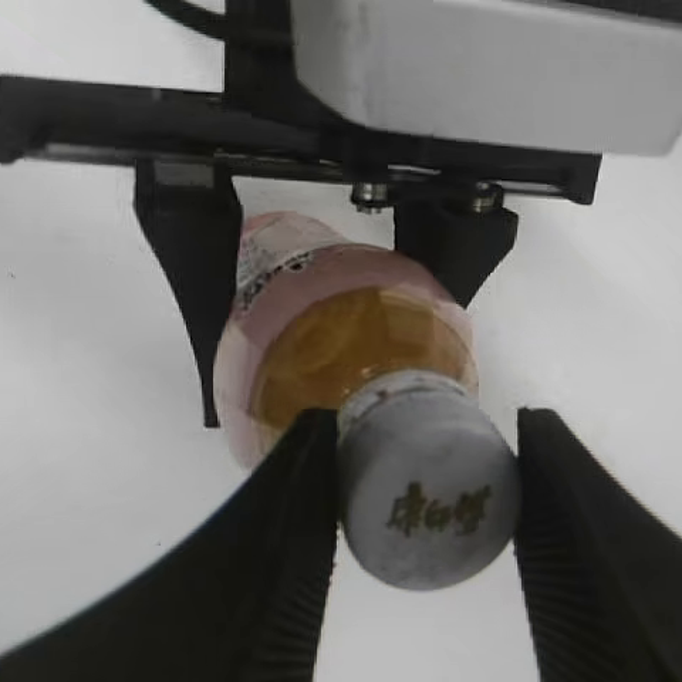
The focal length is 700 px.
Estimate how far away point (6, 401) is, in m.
0.281
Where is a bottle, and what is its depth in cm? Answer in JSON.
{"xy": [340, 326], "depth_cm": 14.1}
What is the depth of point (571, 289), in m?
0.371
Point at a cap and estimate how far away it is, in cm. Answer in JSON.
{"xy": [428, 469], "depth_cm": 10.5}
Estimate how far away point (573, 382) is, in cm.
38.1
